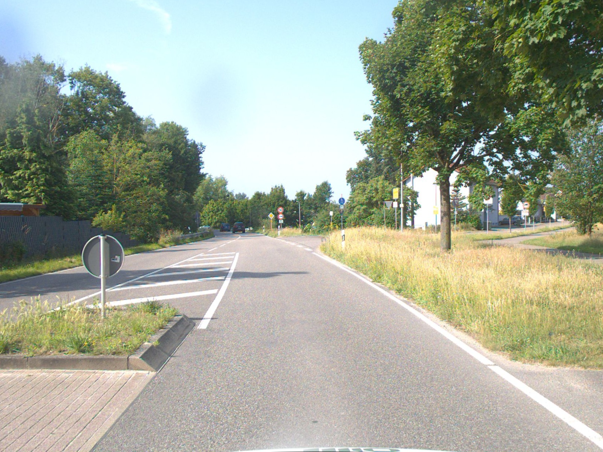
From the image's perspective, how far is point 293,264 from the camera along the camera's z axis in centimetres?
1892

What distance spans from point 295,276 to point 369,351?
845cm

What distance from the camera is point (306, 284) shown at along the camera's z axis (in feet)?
43.5

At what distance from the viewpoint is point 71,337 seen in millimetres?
6458

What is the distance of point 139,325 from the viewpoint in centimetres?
731

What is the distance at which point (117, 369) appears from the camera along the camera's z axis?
5.92 meters

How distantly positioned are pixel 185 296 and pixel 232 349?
4428mm

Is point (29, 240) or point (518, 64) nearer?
point (518, 64)

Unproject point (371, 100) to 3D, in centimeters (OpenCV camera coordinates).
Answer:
(268, -459, 2316)

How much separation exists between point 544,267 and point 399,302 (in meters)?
3.91

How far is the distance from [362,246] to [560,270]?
27.7 feet

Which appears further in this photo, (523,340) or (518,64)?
(518,64)

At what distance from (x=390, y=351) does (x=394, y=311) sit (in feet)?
9.51

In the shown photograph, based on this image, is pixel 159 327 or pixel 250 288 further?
pixel 250 288

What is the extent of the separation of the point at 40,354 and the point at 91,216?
103 feet

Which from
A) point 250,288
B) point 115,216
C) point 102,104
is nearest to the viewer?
point 250,288

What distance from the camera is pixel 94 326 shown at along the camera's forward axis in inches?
277

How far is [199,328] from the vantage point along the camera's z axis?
8134 mm

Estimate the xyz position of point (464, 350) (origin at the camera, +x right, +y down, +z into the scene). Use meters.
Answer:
(1.84, 1.34, 6.83)

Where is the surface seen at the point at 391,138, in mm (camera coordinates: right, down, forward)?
(3538, -3326, 23974)

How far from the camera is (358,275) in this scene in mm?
15575

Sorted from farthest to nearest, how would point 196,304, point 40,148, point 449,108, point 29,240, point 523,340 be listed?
point 40,148 > point 29,240 > point 449,108 > point 196,304 > point 523,340

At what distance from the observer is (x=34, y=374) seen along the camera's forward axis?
18.8 ft
